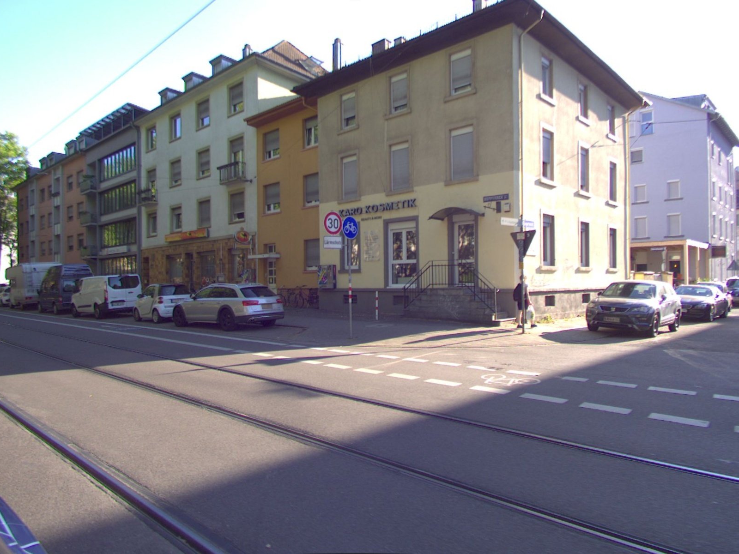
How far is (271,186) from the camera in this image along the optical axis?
2441 cm

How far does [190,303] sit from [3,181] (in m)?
52.4

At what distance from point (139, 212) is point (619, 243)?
31.9 m

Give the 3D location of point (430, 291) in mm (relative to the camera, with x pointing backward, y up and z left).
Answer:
(-15622, -478, -2045)

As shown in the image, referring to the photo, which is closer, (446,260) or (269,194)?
(446,260)

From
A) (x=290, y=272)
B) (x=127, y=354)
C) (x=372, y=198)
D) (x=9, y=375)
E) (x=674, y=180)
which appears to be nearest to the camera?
(x=9, y=375)

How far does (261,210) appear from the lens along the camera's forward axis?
24754mm

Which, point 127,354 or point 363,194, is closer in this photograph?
point 127,354

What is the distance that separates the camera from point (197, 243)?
29044mm

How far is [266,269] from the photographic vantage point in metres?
24.9

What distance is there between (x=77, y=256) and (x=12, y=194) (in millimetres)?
29842

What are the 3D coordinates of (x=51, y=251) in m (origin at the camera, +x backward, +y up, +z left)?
(-48.44, 2.61, 34.04)

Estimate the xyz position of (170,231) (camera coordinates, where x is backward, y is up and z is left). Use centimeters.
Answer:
(-3153, 306, 1375)

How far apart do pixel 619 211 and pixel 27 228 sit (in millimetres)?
59824

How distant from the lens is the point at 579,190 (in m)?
18.5

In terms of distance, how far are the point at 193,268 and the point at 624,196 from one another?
24701 millimetres

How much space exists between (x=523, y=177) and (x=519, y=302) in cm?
420

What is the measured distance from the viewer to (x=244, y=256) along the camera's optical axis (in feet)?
84.4

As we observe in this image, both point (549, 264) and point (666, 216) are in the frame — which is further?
point (666, 216)

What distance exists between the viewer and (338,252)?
20.0 m

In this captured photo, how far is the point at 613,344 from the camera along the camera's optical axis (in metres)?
11.0

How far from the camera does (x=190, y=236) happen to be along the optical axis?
2915cm

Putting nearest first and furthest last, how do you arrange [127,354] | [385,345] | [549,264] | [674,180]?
[127,354] → [385,345] → [549,264] → [674,180]
